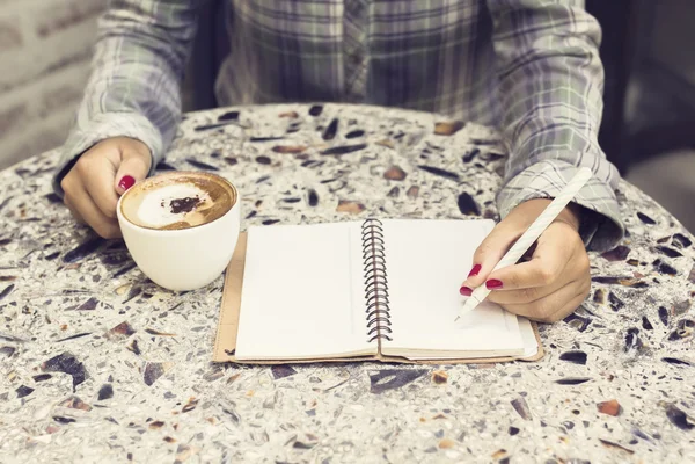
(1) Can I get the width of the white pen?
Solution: 1 cm
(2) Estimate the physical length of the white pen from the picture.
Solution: 14 cm
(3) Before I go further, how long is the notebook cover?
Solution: 23 cm
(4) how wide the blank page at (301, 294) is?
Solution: 10 cm
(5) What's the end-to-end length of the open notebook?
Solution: 22 cm
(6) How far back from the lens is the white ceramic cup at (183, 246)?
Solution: 76 cm
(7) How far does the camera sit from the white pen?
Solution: 77 cm
